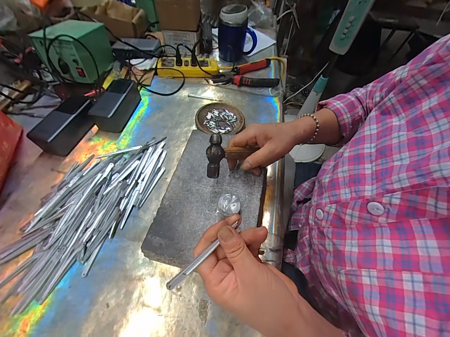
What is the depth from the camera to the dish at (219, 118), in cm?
47.6
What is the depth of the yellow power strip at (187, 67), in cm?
57.7
